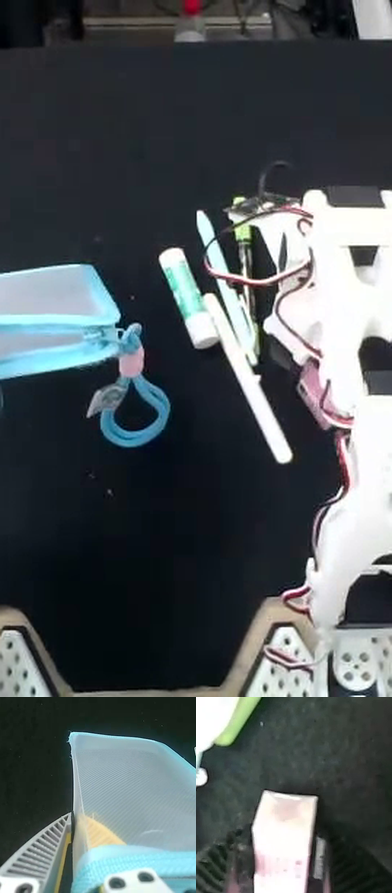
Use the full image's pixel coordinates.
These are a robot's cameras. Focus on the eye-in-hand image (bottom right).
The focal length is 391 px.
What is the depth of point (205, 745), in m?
0.106
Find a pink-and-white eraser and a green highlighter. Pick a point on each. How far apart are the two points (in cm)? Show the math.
Pink-and-white eraser: pixel (282, 866), depth ≈ 12.2 cm
Green highlighter: pixel (253, 703), depth ≈ 10.0 cm
Offset in the image plane ≈ 4.7 cm
Depth offset = 12.2 − 10.0 = 2.2 cm
Distance = √(offset in the image plane² + depth offset²) = √(4.7² + 2.2²) = 5.2 cm
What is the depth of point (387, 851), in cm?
13.1
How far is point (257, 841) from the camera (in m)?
0.117
